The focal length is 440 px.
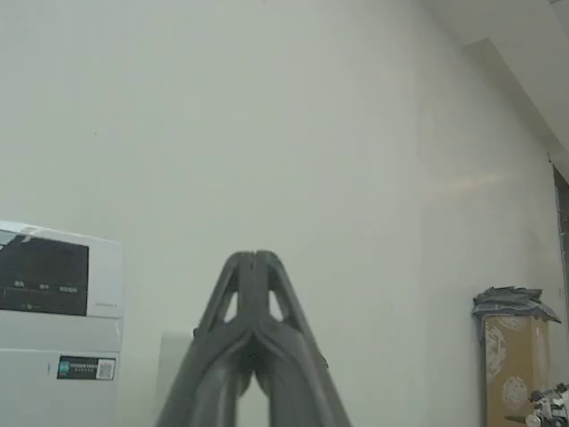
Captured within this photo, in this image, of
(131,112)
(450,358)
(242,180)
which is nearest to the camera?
(131,112)

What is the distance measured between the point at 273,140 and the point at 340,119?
36.6 centimetres

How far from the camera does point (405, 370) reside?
163.0cm

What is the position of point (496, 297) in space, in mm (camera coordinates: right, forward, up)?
(1059, 2232, -425)

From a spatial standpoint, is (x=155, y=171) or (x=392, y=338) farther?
(x=392, y=338)

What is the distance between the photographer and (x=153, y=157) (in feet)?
3.261

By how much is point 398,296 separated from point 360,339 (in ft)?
0.960

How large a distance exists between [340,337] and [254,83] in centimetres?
81.9

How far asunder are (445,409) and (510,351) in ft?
1.850

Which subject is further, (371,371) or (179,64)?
(371,371)

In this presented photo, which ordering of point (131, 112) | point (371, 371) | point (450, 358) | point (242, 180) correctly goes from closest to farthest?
1. point (131, 112)
2. point (242, 180)
3. point (371, 371)
4. point (450, 358)

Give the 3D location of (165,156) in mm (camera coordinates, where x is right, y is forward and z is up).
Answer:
(-280, 1020, 133)

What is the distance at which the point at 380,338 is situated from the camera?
60.47 inches

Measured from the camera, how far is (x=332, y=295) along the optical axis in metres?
1.378

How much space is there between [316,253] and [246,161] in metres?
0.367

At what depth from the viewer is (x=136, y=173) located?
95.5 centimetres

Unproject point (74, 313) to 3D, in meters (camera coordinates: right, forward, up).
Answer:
(-0.241, 0.483, -0.115)

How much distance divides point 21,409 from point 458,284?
75.47 inches

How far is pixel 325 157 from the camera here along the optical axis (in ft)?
4.793

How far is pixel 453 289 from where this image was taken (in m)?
1.984

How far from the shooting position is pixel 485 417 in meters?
2.061

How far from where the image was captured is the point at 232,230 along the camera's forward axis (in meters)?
1.129

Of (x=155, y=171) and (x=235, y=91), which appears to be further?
(x=235, y=91)
